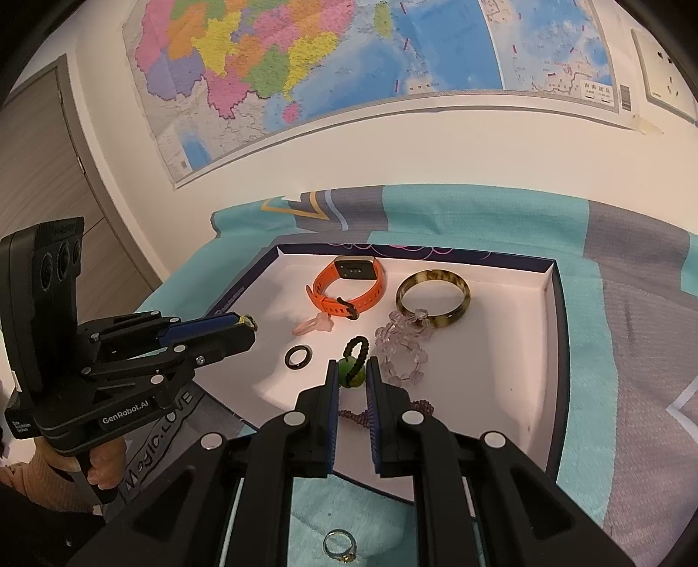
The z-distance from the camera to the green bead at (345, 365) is 123 millimeters.
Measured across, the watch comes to 67 millimeters.
